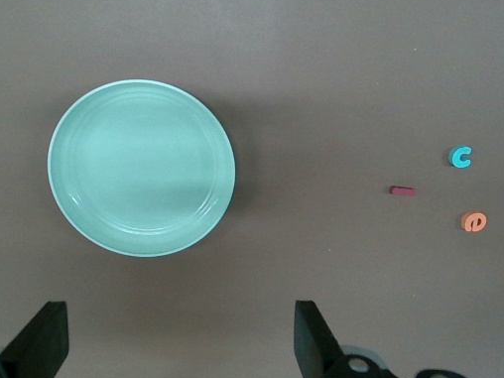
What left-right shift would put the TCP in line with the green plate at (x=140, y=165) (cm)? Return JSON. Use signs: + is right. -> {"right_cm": -6.4}
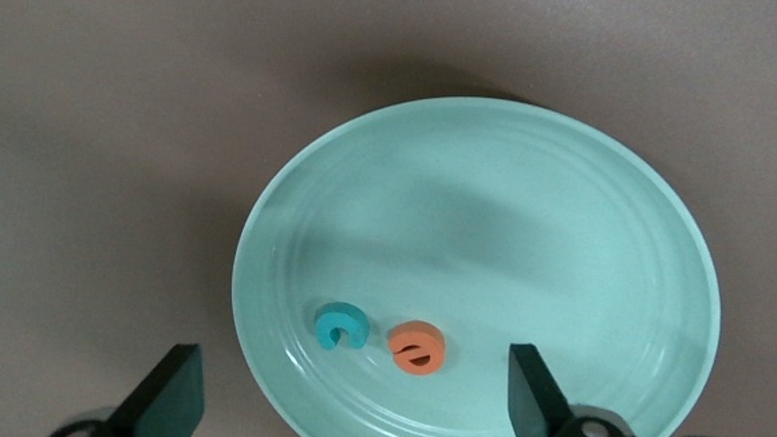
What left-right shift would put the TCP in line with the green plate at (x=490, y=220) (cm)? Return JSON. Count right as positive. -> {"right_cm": 5.3}
